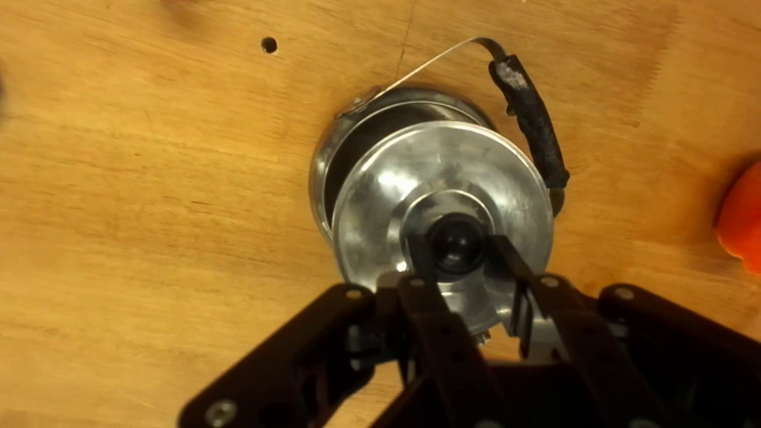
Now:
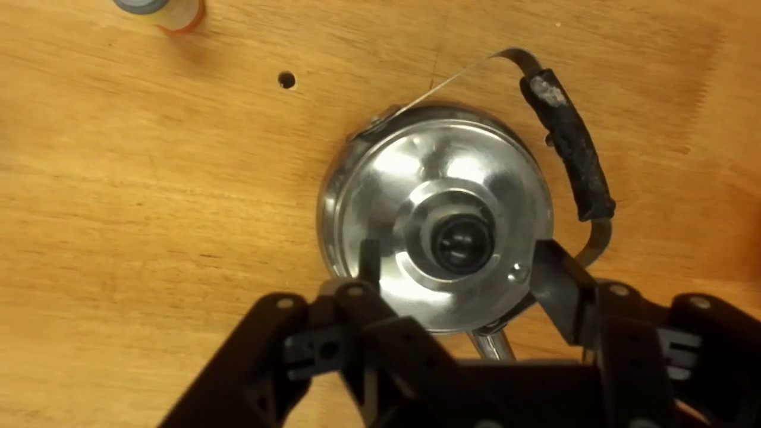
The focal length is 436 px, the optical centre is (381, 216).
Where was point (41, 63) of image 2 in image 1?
[46, 22]
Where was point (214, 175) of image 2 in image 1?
[203, 131]
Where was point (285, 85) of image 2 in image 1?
[268, 50]
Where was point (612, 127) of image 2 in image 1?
[569, 100]
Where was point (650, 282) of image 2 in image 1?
[595, 242]
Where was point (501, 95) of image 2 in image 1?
[467, 66]
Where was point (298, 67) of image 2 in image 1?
[280, 33]
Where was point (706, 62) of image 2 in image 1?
[661, 42]
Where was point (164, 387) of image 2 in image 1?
[163, 314]
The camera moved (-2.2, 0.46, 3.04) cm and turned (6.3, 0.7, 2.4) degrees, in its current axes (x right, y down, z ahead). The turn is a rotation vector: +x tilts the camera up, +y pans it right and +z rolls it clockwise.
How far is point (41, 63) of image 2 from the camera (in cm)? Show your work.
Match in image 1: (46, 22)
Lens distortion: small
Without the rotation = (46, 22) rotated by (-6.3, -0.7, -2.4) degrees = (44, 89)
Parallax in y = 89 - 63 = 26 px
Pixels from centre = 89 - 216 = -127 px
Depth = (focal length × move down - pixels from centre × move ahead) / parallax = (436 × 0.46 - (-127) × 3.04) / 26 = (200.56 - (-386.08)) / 26 = 586.64 / 26 = 22.6 cm
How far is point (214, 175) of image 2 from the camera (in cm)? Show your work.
Match in image 1: (203, 131)
Lens distortion: small
Without the rotation = (203, 131) rotated by (-6.3, -0.7, -2.4) degrees = (197, 187)
Parallax in x = 197 - 214 = -17 px
Pixels from centre = 197 - 381 = -184 px
Depth = (focal length × move right - pixels from centre × move ahead) / parallax = (436 × (-2.2) - (-184) × 3.04) / (-17) = (-959.2 - (-559.36)) / (-17) = -399.84 / (-17) = 23.5 cm
